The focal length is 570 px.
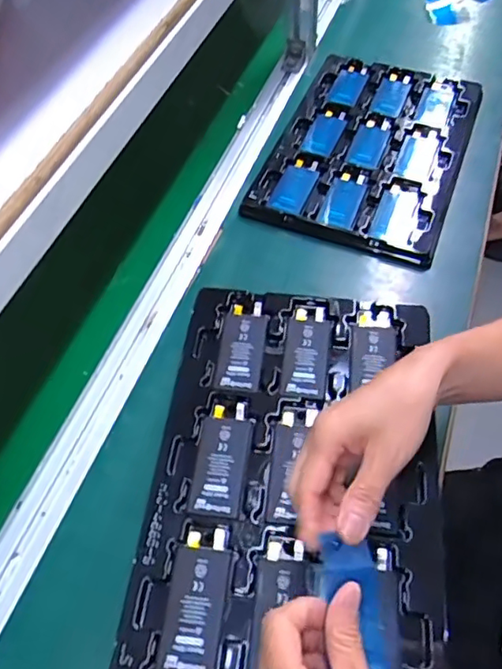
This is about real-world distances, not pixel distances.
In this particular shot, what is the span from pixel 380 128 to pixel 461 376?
436 mm

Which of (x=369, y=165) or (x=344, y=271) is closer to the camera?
(x=344, y=271)

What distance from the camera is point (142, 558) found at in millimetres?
449

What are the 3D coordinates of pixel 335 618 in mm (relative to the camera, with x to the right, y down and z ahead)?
(47, 156, 328)

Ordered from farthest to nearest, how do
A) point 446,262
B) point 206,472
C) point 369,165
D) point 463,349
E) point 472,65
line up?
1. point 472,65
2. point 369,165
3. point 446,262
4. point 206,472
5. point 463,349

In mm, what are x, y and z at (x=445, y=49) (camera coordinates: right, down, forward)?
(296, -434, 823)

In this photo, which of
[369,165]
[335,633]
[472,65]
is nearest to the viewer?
[335,633]

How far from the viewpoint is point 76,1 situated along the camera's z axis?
597 mm

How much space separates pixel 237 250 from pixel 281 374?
0.183 meters

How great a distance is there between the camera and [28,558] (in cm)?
50.3

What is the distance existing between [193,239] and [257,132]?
200 millimetres

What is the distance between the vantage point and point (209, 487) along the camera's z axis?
0.479 meters

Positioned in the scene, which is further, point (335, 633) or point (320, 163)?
point (320, 163)

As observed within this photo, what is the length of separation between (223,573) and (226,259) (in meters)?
0.326

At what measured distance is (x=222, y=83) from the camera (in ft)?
2.604

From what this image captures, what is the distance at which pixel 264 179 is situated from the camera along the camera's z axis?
2.246ft

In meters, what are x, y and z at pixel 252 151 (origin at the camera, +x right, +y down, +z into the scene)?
(0.003, -0.243, 0.735)

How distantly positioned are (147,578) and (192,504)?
61 mm

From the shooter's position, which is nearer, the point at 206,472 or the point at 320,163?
the point at 206,472

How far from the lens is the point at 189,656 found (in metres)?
0.418

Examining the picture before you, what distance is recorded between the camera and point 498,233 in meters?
1.415

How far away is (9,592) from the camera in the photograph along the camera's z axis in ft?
1.607

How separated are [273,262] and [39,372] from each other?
36.3 cm
